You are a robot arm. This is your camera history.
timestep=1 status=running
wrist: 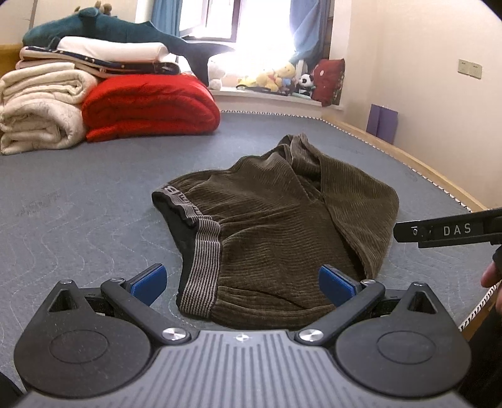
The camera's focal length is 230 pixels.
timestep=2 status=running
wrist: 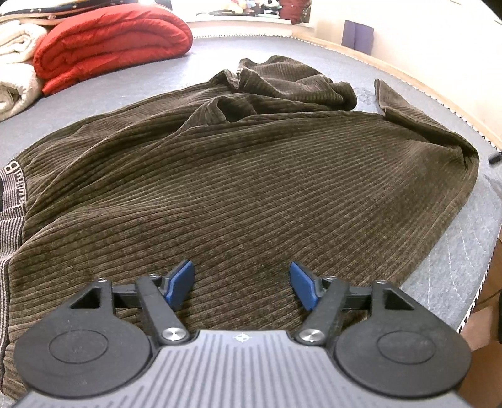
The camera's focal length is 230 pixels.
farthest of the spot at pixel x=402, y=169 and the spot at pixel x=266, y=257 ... spot at pixel x=402, y=169
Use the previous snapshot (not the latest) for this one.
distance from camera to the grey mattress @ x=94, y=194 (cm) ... 47.8
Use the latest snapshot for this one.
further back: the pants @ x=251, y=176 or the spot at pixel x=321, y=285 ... pants @ x=251, y=176
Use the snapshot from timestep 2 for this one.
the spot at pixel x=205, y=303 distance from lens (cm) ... 14.2
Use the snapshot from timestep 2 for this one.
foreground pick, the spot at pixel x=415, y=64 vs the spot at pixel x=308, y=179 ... spot at pixel x=308, y=179
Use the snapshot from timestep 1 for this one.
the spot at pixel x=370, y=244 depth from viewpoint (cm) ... 38.1
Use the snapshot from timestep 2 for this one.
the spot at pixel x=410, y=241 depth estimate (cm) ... 17.8
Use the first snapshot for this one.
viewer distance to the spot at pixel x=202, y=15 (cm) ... 133.8
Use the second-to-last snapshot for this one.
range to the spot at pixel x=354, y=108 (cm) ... 162.7
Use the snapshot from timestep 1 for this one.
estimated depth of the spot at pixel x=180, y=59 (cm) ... 100.9
